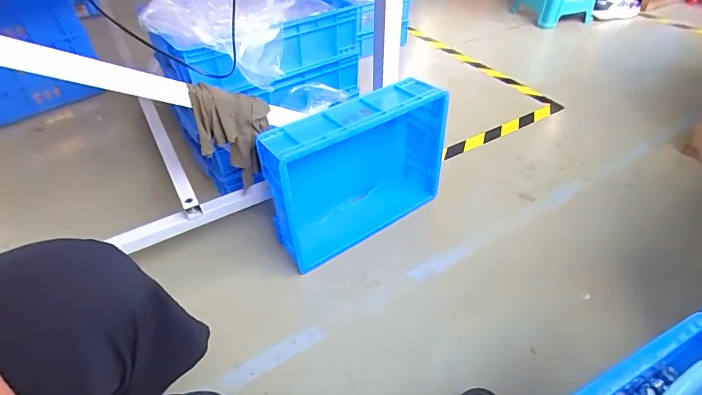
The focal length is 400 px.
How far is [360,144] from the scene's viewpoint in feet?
3.136

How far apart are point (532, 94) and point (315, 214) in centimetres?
89.6

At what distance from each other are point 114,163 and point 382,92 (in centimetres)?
103.7

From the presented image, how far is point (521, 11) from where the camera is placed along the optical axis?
1.812 m

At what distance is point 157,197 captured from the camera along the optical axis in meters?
1.407

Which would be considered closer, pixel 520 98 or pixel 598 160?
pixel 598 160

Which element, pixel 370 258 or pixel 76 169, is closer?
pixel 370 258

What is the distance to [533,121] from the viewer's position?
4.180 ft

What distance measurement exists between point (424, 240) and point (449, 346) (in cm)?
24.1

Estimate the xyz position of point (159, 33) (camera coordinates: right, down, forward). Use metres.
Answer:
(-0.368, -0.315, 0.771)

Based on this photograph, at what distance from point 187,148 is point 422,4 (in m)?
1.980

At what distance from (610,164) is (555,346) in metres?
0.622

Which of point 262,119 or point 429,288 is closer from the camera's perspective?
point 262,119

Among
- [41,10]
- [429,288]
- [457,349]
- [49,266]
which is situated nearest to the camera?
[49,266]

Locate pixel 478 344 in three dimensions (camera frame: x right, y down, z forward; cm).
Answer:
(23.8, 27.5, 75.1)

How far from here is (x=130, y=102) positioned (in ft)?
4.547

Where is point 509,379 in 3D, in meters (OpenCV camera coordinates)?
(0.277, 0.318, 0.701)

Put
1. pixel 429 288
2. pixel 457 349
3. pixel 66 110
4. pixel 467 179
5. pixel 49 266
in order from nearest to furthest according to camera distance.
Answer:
pixel 49 266 < pixel 457 349 < pixel 429 288 < pixel 467 179 < pixel 66 110

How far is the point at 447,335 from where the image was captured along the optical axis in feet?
2.510

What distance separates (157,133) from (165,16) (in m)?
0.334

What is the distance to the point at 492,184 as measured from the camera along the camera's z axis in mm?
1028

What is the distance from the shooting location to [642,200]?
1.036 meters

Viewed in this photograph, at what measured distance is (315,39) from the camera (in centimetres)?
87.7
